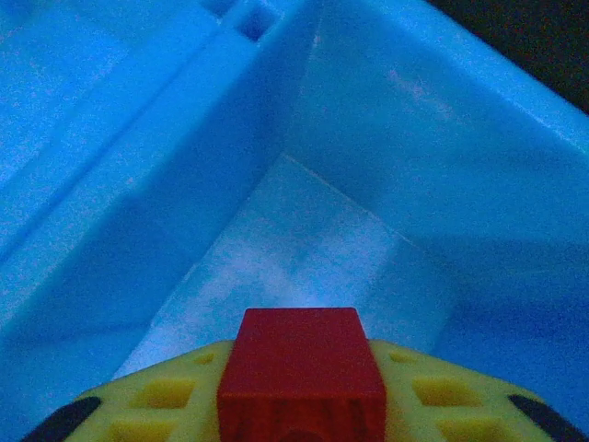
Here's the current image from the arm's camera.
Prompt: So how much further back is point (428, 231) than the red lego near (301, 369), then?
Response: 10.2 cm

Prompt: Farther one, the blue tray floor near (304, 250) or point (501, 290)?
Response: the blue tray floor near (304, 250)

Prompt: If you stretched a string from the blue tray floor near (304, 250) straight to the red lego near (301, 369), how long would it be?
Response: 11.9 cm

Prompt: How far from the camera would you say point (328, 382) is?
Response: 6.7 cm

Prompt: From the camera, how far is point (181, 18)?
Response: 8.6 cm

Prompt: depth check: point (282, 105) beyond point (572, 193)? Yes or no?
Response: yes

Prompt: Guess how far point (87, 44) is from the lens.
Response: 19.6 cm

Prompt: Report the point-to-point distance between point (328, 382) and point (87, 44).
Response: 21.8 cm

